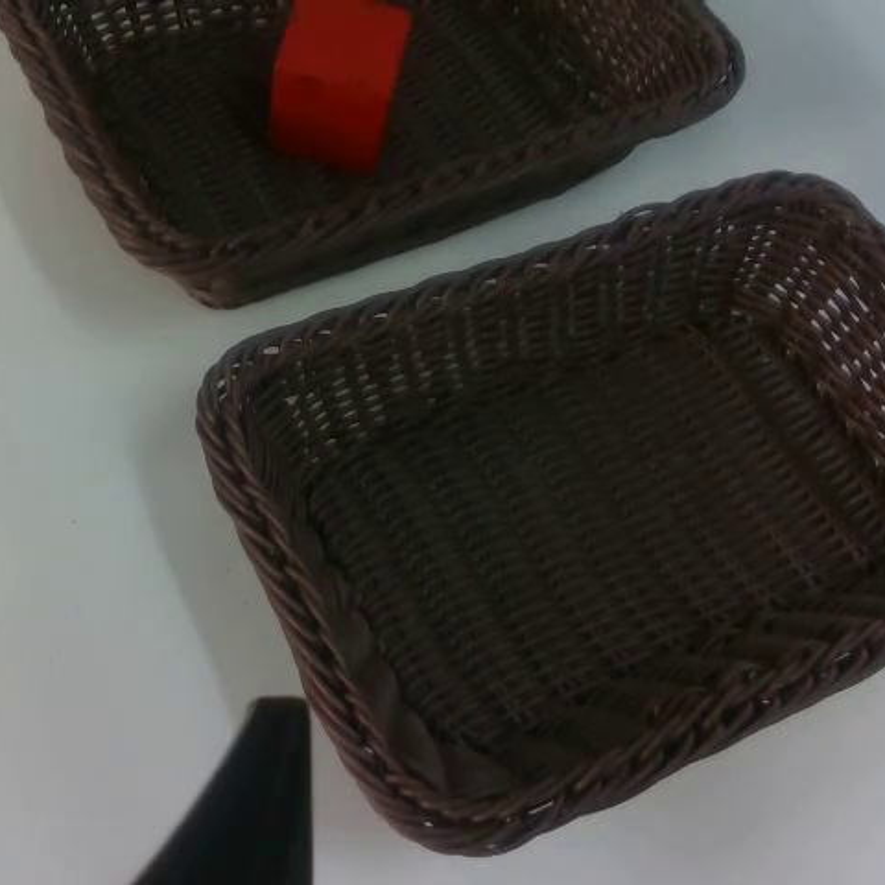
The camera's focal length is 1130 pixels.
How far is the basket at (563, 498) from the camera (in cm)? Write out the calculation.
Actual size ≈ 19.6 cm
Edges: (521, 256), (689, 762)
Size in pixels = √((689 - 521)² + (762 - 256)²) = 533 px
Distance = focal length · actual size / size in pixels = 1130 · 19.6 / 533 = 41.6 cm
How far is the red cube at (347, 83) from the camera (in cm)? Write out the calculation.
Actual size ≈ 4.9 cm
Edges: (274, 66), (391, 93)
Size in pixels = √((391 - 274)² + (93 - 66)²) = 120 px
Distance = focal length · actual size / size in pixels = 1130 · 4.9 / 120 = 46.1 cm
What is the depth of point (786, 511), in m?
0.454
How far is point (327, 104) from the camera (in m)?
0.474
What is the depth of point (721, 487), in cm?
45.7
